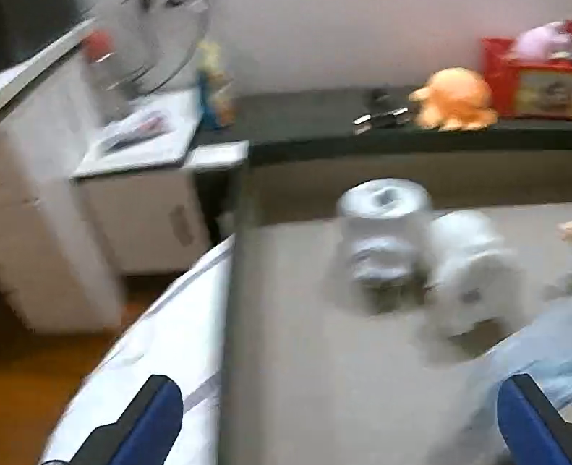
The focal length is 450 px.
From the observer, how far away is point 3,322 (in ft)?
4.09

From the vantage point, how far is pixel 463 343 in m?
0.23

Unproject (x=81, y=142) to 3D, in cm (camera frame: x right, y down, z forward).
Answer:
(-53.4, -23.5, 105.7)

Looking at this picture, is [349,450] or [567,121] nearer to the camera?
[349,450]

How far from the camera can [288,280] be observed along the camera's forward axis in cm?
28.2

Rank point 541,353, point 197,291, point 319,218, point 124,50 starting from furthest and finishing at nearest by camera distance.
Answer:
point 124,50 > point 319,218 > point 197,291 > point 541,353

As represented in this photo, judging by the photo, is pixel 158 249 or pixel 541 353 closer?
pixel 541 353

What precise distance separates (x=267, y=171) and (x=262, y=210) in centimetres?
2.9

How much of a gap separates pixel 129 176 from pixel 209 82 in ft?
0.99

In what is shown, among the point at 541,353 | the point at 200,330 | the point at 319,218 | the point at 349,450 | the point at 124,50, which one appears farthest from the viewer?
the point at 124,50

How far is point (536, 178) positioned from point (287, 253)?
0.653 ft

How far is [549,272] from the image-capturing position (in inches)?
10.10

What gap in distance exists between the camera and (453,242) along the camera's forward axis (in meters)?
0.22

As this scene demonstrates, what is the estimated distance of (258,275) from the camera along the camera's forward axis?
0.28 meters

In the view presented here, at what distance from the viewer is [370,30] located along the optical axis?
1130mm

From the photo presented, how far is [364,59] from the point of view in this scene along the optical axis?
1.19 meters

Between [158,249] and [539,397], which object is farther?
[158,249]

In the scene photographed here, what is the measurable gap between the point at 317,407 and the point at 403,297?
8.8 cm

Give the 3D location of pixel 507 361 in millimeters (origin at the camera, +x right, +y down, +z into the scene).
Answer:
(70, 41, 126)

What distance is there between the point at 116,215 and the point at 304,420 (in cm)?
100.0

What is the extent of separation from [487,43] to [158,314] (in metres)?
1.20

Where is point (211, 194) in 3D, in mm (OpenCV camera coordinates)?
(-182, -92, 1072)

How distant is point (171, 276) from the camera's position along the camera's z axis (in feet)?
4.21
